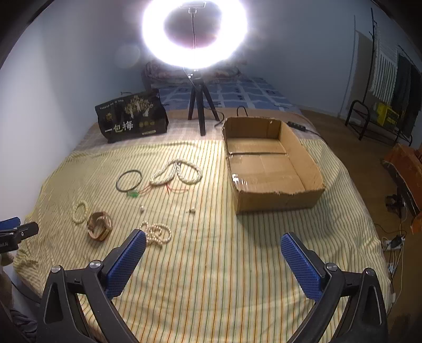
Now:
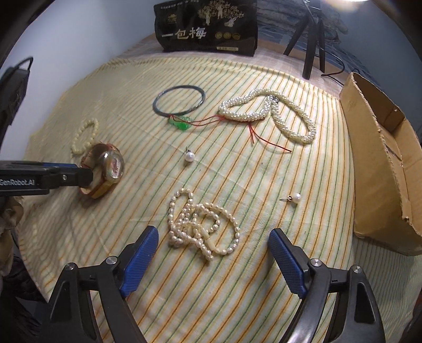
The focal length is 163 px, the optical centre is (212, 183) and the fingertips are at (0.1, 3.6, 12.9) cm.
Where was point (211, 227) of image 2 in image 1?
[158, 233]
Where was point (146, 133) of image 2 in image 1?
[118, 203]
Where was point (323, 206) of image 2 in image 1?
[210, 208]
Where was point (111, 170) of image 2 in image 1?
[107, 223]
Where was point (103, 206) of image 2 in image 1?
[107, 243]
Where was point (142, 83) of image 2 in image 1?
[103, 173]
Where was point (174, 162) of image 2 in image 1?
[136, 212]
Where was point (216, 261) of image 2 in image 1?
[165, 245]
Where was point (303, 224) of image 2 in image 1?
[200, 219]
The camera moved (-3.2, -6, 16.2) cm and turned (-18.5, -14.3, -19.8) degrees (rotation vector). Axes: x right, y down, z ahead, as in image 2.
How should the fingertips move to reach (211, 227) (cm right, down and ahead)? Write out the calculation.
Match in image 1: (158, 233)
Lens distortion: small
Corrected for the turn = (158, 233) rotated by (18.5, 14.3, 19.8) degrees = (197, 166)
Parallax in y = 166 − 227 = -61 px
Pixels from centre = 166 − 183 = -17 px
Depth = (focal length × move down − pixels from centre × move ahead) ÷ parallax = (163 × (-6) − (-17) × 16.2) ÷ (-61) = (-978 − (-275.4)) ÷ (-61) = -702.6 ÷ (-61) = 11.5 cm
Right of the camera = (x − centre x) × depth ÷ focal length = (211 − 212) × 11.5 ÷ 163 = -0.1 cm
Down from the camera = (y − centre y) × depth ÷ focal length = (227 − 183) × 11.5 ÷ 163 = 3.1 cm
Offset = (right, down, depth) − fingertips = (-0.1, 3.1, 11.5) − (0.1, 3.6, 12.9) = (-0.2, -0.5, -1.4) cm
Between the fingers? yes
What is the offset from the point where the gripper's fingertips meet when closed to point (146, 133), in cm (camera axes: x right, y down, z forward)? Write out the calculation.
Match in image 1: (118, 203)
Lens distortion: too large to triangulate
Depth ≈ 16.7 cm
Right of the camera ≈ -7.4 cm
Down from the camera ≈ -5.7 cm
Offset = (right, down, depth) − fingertips = (-7.4, -5.7, 16.7) − (0.1, 3.6, 12.9) = (-7.5, -9.3, 3.8) cm
Between the fingers? no
